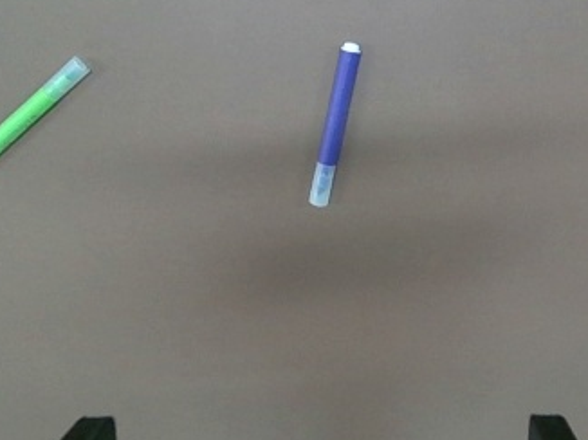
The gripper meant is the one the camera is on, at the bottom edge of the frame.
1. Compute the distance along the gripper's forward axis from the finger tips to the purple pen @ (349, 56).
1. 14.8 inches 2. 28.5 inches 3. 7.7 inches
1. 14.8 inches
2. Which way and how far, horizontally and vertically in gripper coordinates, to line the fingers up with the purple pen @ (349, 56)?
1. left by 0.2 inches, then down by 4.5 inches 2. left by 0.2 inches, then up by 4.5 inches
2. left by 0.2 inches, then up by 4.5 inches
